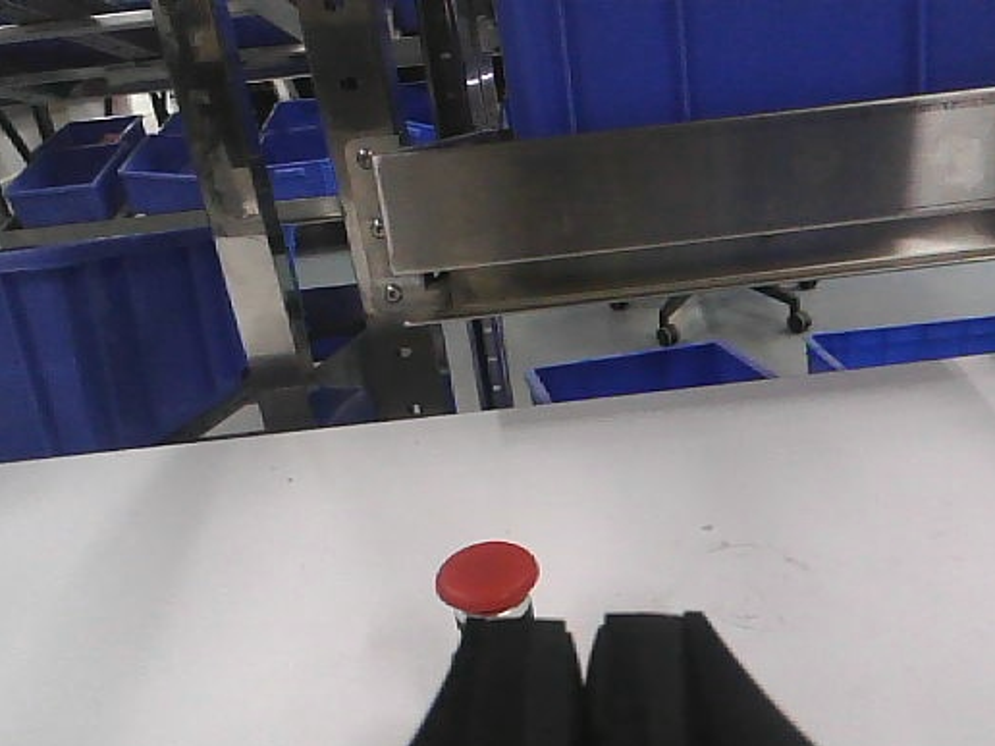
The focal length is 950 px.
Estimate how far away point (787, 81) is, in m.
0.549
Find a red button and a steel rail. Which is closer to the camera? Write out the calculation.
Red button: at (488, 577), depth ≈ 35.2 cm
Steel rail: at (776, 184), depth ≈ 55.4 cm
Compare the depths: 35.2 < 55.4
Closer to the camera: red button
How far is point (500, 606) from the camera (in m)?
0.348
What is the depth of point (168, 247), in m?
0.833
